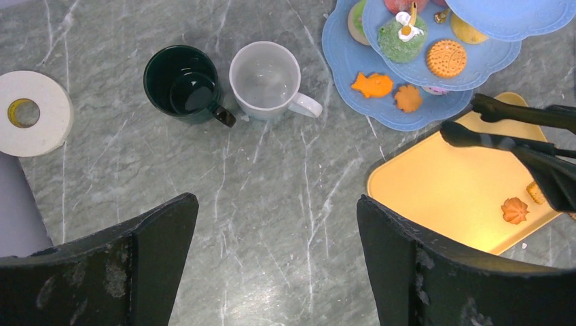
Because of the tape roll, which side of the frame is the safe lane, right or left?
=> right
Suppose someone exchanges the positions of the tape roll and the dark green mug seen at 183,89; where would the tape roll sit relative to the dark green mug seen at 183,89 in the photo, right or left?
=> right
If you pan a magnifier downward starting at the photo's top edge, which of the white mug seen at 265,68 or the tape roll does it pass over first?
=> the white mug
